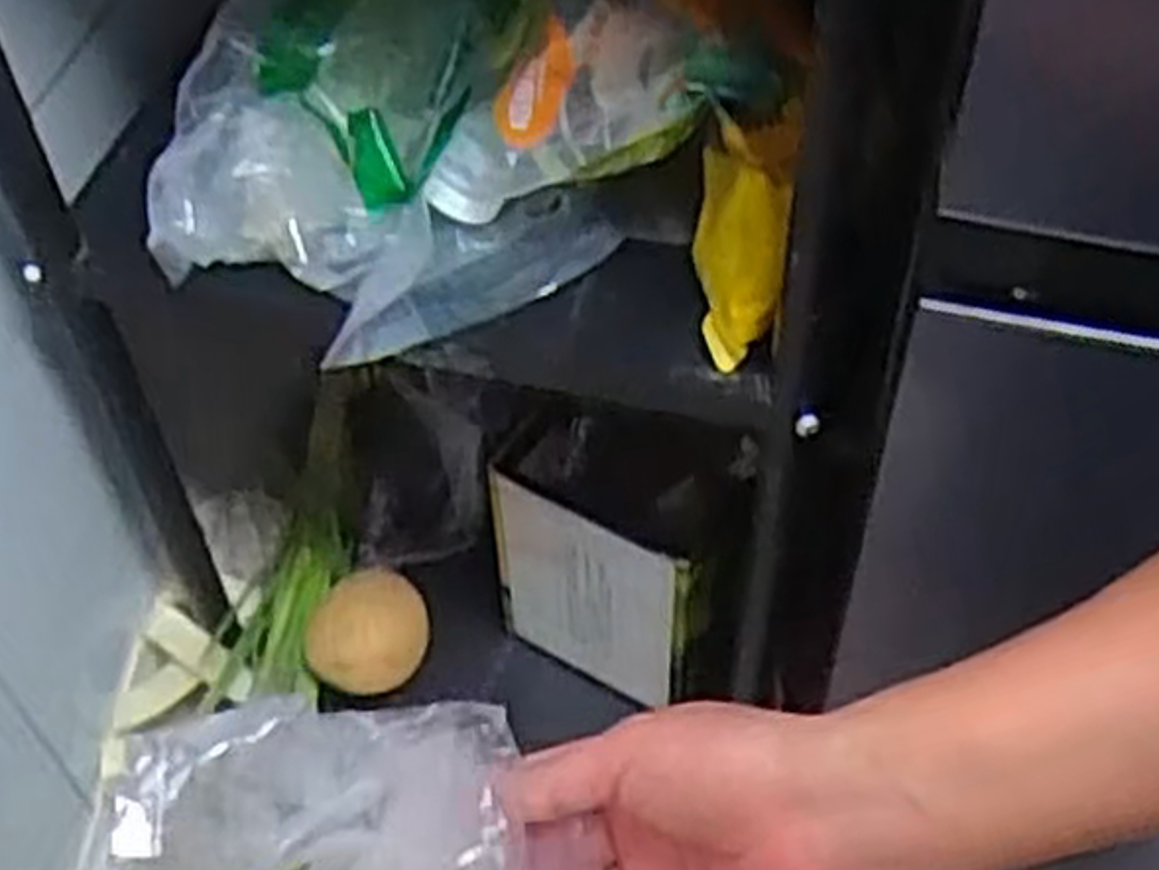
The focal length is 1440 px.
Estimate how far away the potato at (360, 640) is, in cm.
97.3
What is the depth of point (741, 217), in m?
0.66
